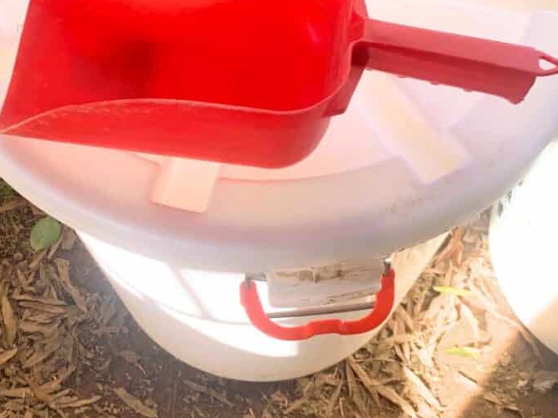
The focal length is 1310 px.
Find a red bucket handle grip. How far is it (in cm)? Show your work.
Position in the image: (320, 324)
Edge pixels: (251, 319), (392, 309)
Size in the image = √((392 - 251)² + (319 - 309)²) = 141 px
Real size ≈ 10.7 cm
Distance = focal length × real size / size in the image = 1310 × 10.7 / 141 = 99.4 cm
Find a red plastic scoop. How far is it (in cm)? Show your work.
Position in the image: (221, 44)
Edge pixels: (20, 44), (557, 61)
Size in the image = √((557 - 20)² + (61 - 44)²) = 537 px
Real size ≈ 36.0 cm
Distance = focal length × real size / size in the image = 1310 × 36.0 / 537 = 87.8 cm
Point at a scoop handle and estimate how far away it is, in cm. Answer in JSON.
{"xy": [454, 60], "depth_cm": 82.2}
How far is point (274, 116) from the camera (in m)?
0.827
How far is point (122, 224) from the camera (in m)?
0.862
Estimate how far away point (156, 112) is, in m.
0.833
